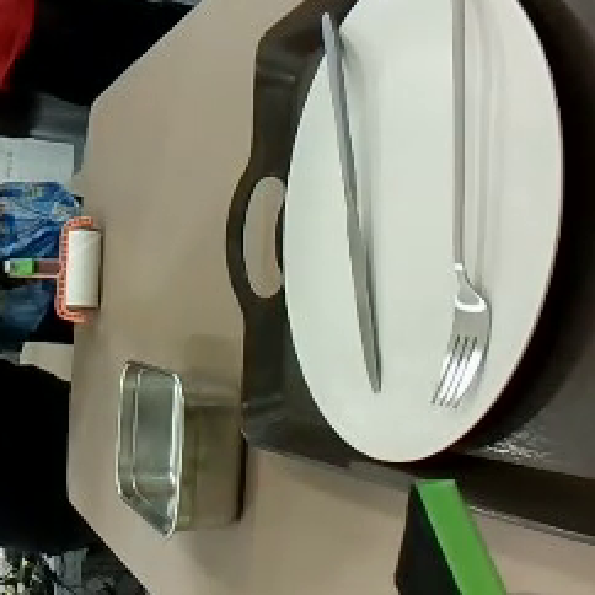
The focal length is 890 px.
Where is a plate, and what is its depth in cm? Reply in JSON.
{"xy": [399, 23], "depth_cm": 45.7}
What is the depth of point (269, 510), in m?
0.62
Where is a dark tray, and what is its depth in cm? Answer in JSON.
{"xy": [591, 451], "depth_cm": 32.7}
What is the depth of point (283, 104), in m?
0.60
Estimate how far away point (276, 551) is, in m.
0.60
